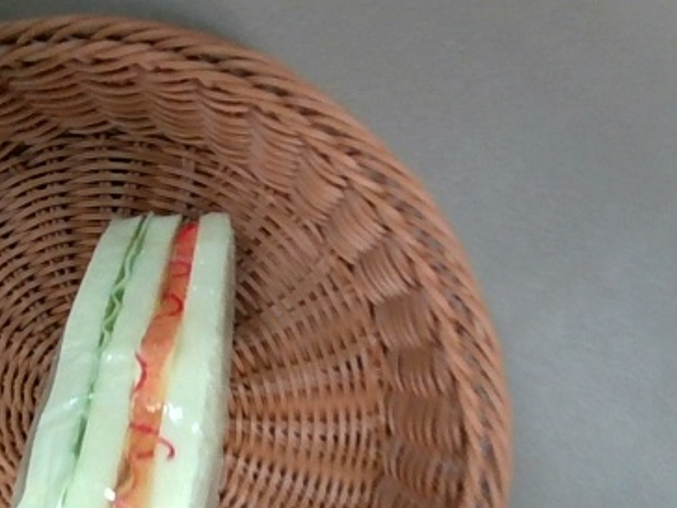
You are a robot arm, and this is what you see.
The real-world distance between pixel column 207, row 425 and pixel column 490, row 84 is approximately 6.6 inches.
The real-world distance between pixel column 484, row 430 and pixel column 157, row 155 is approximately 6.1 inches.
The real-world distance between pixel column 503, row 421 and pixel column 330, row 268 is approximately 3.3 inches.
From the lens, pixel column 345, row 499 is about 11.3 inches away.
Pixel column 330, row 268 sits 10.9 inches from the camera.
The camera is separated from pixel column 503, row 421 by 9.4 inches.
